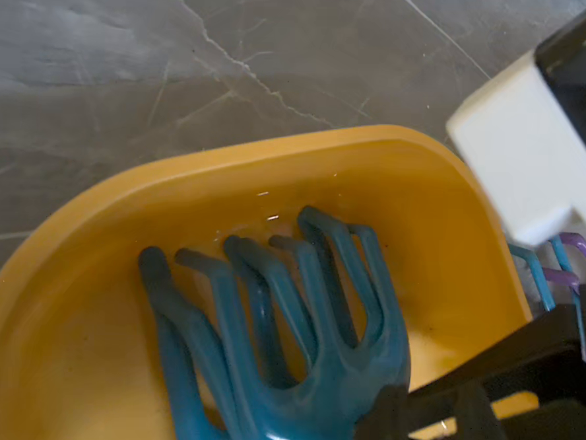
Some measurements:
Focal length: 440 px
shallower of point (x=275, y=209) and point (x=125, y=195) = point (x=125, y=195)
point (x=63, y=57) to point (x=218, y=411) straight line (metres) = 0.14
point (x=292, y=266) depth (metres) = 0.19
point (x=158, y=252) z-depth (metres) = 0.19
depth reading for point (x=63, y=57) (metres) = 0.20
est. distance point (x=158, y=252) to point (x=275, y=209) (metres) = 0.05
nearer to lens (point (x=218, y=411) / point (x=206, y=69)) = point (x=218, y=411)
